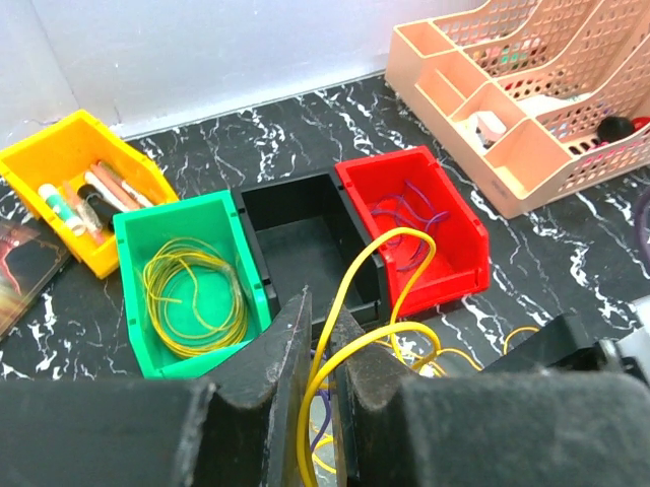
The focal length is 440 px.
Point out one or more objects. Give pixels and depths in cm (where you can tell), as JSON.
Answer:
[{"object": "red bin", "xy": [454, 238], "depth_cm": 50.9}, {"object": "thin purple wire", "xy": [409, 213]}, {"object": "thin yellow cable", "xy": [346, 283]}]

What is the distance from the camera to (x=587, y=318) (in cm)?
50.5

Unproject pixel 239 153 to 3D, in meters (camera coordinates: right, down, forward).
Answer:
(-0.119, -0.125, 0.613)

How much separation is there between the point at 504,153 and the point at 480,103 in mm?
80

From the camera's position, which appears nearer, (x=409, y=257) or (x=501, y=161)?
(x=409, y=257)

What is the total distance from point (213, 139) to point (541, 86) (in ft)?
1.64

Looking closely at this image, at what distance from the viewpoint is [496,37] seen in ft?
2.50

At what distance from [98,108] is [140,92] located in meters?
0.06

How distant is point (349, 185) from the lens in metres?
0.49

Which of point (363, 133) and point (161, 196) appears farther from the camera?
point (363, 133)

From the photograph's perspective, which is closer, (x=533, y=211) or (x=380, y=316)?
(x=380, y=316)

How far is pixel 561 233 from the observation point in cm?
57.2

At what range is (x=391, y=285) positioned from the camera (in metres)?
0.44

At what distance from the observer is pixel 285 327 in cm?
10.6

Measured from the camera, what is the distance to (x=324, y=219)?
552 millimetres

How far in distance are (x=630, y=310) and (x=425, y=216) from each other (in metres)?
0.26

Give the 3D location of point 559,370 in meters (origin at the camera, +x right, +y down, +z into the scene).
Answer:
(0.132, 0.072, 0.246)

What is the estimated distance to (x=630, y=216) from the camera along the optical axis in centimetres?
59.8
